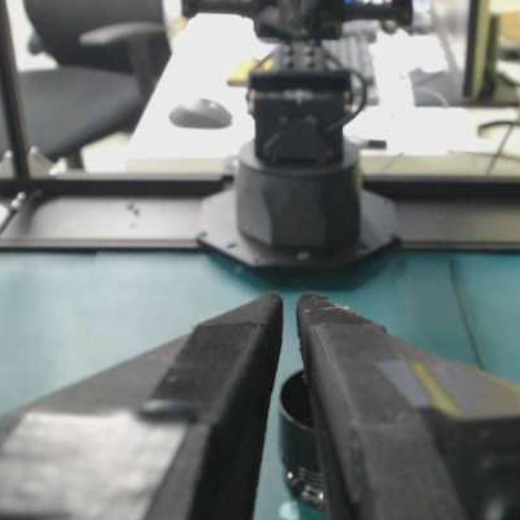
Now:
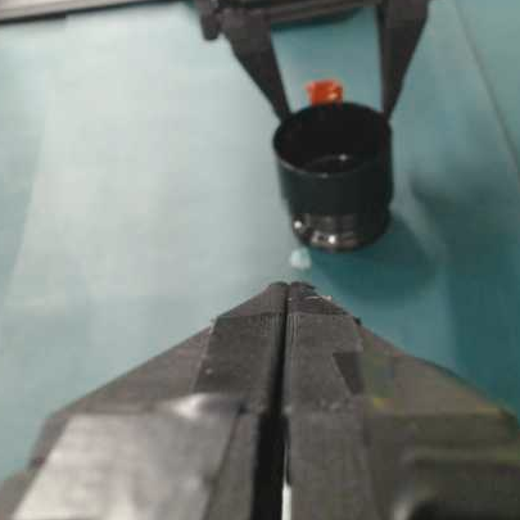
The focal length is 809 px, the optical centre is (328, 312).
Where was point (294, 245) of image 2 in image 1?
[285, 496]
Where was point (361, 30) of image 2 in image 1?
[367, 300]
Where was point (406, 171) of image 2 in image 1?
hidden
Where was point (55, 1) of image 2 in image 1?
[88, 238]
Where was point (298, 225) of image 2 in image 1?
[290, 476]
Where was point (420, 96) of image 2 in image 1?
hidden
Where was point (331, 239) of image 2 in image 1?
[323, 495]
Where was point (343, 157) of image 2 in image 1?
hidden
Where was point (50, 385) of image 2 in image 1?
out of view
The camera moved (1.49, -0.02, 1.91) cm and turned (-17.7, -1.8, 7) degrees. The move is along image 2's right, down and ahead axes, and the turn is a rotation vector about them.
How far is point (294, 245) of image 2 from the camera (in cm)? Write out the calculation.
Match in image 1: (285, 496)
Lens distortion: small
Corrected for the turn = (285, 496) rotated by (17.7, 1.8, -7) degrees = (318, 246)
Parallax in x = 318 - 294 = 24 px
Pixels from centre = 318 - 328 = -10 px
Depth = (focal length * move right - pixels from centre * move ahead) / parallax = (809 * 1.49 - (-10) * 1.91) / 24 = (1205.41 - (-19.1)) / 24 = 1224.51 / 24 = 51.0 cm
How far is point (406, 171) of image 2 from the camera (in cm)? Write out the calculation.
Match in image 1: hidden, so can't triangulate
Depth by eye ~ 54.9 cm
